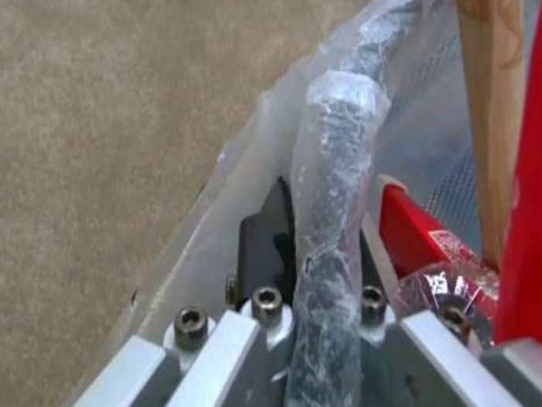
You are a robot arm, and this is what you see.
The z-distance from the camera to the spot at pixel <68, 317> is 16.7 inches.
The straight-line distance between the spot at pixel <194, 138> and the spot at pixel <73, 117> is 7.1 inches.
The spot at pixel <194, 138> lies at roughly 23.0 inches from the camera.
